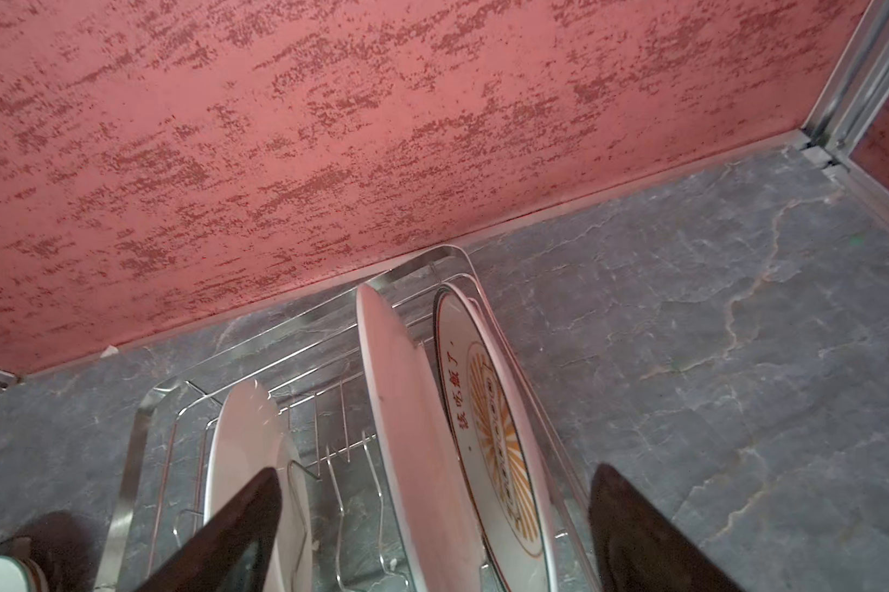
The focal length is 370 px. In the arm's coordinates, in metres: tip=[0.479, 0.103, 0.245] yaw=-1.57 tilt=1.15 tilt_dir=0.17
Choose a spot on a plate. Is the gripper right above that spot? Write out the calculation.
Plate: at (427, 486)
Where the gripper would land: (537, 546)
Offset right in the image ~ -0.017 m
Offset up in the image ~ 0.009 m
Image right, in the arm's axes = (cos(yaw), sin(yaw)) = (cos(-1.57), sin(-1.57)) = (0.001, -1.000)
Image up, in the arm's axes = (-sin(yaw), cos(yaw)) = (1.000, 0.001)
Move = offset right * image right + offset up * image up = -0.017 * (0.001, -1.000) + 0.009 * (1.000, 0.001) = (0.009, 0.017) m
Goal = tip + move = (0.479, 0.103) + (0.009, 0.017) = (0.488, 0.120) m
Distance to move = sqrt(0.009**2 + 0.017**2) = 0.019 m
Lined up (within 0.02 m)? 0.019 < 0.02, so yes
